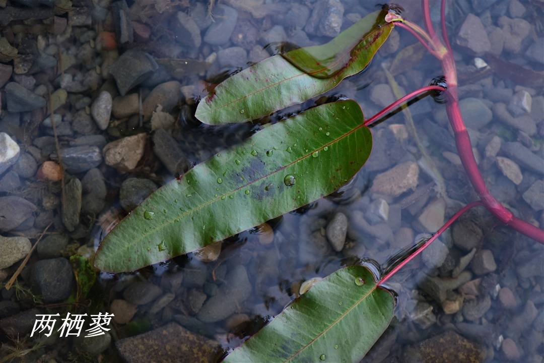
**Question:** 1 cm wide hole, the large green leaf at (243, 187) pass or not
(Y/N)
**Answer:** N

**Question:** What's larger, the thin twig at (416, 137) or the large green leaf at (243, 187)?
**Answer:** the large green leaf

**Question:** Which is nearer to the camera, would you say: the thin twig at (416, 137) or the large green leaf at (243, 187)?
**Answer:** the large green leaf

**Question:** Bigger object, the gray pebble at (227, 296) or the red stem at (429, 240)? answer pls
**Answer:** the red stem

